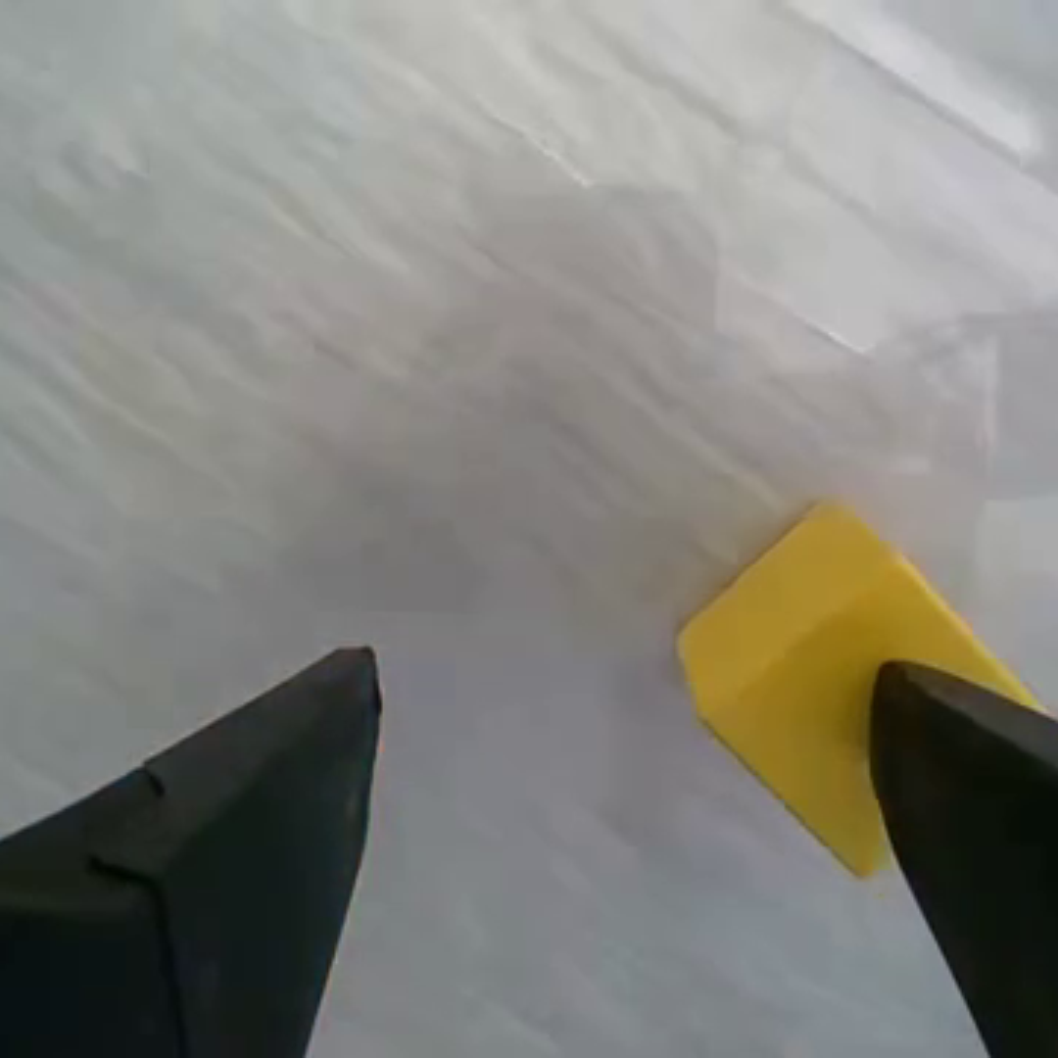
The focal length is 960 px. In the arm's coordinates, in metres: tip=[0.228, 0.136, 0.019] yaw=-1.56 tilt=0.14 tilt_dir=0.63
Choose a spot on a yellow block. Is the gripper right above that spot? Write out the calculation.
Yellow block: pixel (830, 700)
Spot straight below the gripper: (637, 615)
Offset right in the picture ≈ 0.022 m
Offset up in the picture ≈ 0.000 m
Picture right, in the arm's axes = (cos(yaw), sin(yaw)) = (cos(-1.56), sin(-1.56)) = (0.011, -1.000)
Picture up, in the arm's axes = (-sin(yaw), cos(yaw)) = (1.000, 0.011)
Move = offset right * picture right + offset up * picture up = 0.022 * (0.011, -1.000) + 0.000 * (1.000, 0.011) = (0.000, -0.022) m
Target = tip + move = (0.228, 0.136) + (0.000, -0.022) = (0.228, 0.114) m
Length of the move = sqrt(0.000^2 + (-0.022)^2) = 0.022 m
Lined up (within 0.02 m)? 0.022 >= 0.02, so no
